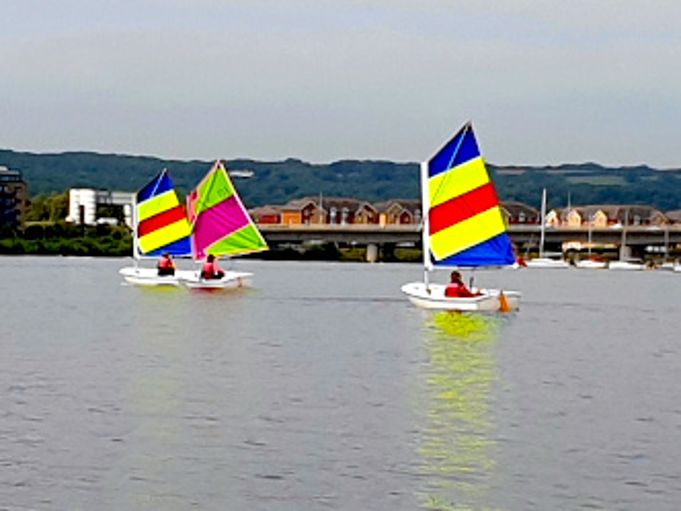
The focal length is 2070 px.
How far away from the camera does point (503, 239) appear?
258 feet

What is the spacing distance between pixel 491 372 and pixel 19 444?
1951 cm

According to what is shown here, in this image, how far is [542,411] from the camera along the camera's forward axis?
4103 cm

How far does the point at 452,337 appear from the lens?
6847 centimetres

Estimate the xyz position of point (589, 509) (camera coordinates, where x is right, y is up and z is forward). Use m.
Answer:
(3.24, -3.33, 27.01)

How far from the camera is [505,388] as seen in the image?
46802mm

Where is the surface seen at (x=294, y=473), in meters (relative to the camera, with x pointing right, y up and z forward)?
(-0.66, -3.19, 30.89)

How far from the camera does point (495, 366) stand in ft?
179

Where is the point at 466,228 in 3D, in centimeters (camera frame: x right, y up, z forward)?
(470, 99, 7770)

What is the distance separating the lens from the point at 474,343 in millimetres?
65060

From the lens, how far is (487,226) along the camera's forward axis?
7778cm

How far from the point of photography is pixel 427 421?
127 ft

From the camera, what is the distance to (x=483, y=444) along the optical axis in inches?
1375
